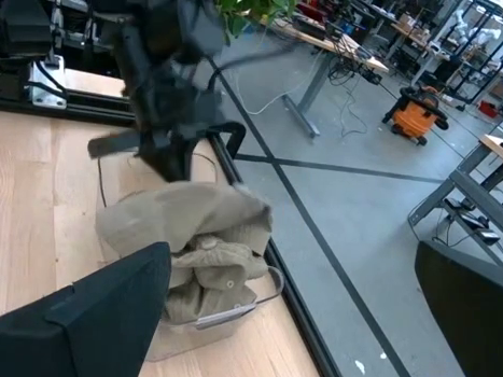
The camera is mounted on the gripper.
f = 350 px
Question: How much do the fingers need to go left or right to get in line with the crumpled beige hat seen at (197, 242)?
Answer: 73 mm to the left.

Question: Find the distance between the crumpled beige hat seen at (197, 242) and the camera.
Answer: Approx. 360 mm.

